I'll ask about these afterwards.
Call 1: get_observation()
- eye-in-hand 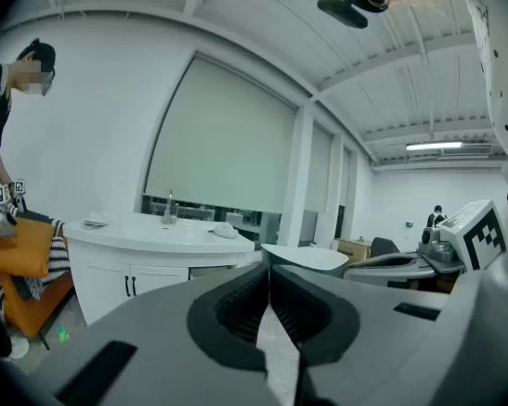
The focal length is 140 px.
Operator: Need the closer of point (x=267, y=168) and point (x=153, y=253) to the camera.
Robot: Point (x=153, y=253) is closer to the camera.
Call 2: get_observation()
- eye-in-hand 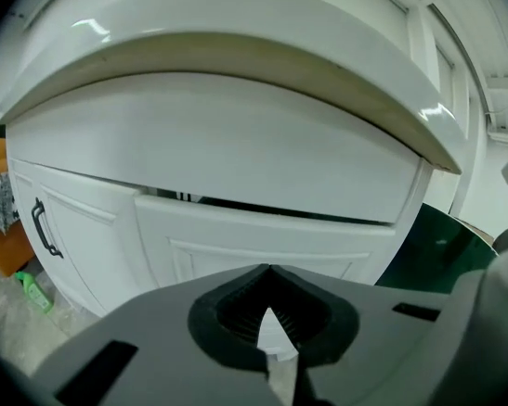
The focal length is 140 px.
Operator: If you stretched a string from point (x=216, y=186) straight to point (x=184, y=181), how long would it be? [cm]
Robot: They're about 3 centimetres apart.
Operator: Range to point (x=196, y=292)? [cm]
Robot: 7 centimetres from the camera.
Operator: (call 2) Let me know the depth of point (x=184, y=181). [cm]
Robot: It's roughly 12 centimetres from the lens.
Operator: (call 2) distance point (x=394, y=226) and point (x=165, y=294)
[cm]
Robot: About 25 centimetres apart.
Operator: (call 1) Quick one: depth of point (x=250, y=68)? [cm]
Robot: About 77 centimetres from the camera.
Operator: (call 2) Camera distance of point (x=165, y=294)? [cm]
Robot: That's 6 centimetres.
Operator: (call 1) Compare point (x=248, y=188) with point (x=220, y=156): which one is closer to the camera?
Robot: Pretty sure it's point (x=220, y=156).
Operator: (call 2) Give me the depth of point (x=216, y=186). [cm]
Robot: It's 12 centimetres away.
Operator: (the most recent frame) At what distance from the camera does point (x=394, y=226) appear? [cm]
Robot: Estimated at 14 centimetres.
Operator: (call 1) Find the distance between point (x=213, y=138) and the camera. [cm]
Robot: Maybe 90 centimetres.
